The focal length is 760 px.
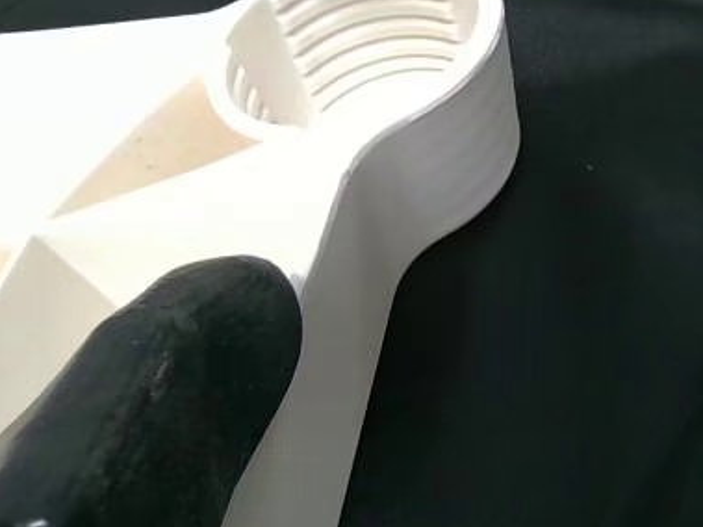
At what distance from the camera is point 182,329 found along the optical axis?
77mm

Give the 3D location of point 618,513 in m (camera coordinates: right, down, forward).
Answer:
(0.045, 0.042, 0.127)

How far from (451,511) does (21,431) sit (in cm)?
8.9

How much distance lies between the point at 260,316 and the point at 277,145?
0.05 metres

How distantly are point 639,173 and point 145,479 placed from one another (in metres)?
0.13

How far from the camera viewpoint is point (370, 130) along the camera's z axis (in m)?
0.13

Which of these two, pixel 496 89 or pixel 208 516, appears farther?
pixel 496 89

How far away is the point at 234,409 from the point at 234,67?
0.09m

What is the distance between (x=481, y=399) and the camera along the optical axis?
14.6cm

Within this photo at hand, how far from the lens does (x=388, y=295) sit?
0.15 metres

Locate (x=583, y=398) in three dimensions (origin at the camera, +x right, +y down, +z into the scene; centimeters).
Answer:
(4.3, 2.5, 14.0)

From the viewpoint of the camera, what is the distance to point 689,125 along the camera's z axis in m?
0.17

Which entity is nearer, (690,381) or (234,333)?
(234,333)

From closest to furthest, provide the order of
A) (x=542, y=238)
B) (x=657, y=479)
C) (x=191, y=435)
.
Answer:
(x=191, y=435)
(x=657, y=479)
(x=542, y=238)

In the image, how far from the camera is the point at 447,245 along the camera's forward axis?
0.17m

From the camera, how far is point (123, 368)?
0.07 metres

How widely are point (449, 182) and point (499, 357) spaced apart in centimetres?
3.6

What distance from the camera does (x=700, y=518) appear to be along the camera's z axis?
0.12m

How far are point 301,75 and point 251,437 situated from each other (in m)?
0.10

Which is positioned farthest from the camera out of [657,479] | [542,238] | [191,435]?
[542,238]

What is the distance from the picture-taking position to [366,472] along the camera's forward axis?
14.6 cm

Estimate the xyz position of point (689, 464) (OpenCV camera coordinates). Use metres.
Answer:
(0.057, 0.034, 0.126)

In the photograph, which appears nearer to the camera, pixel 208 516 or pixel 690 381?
pixel 208 516
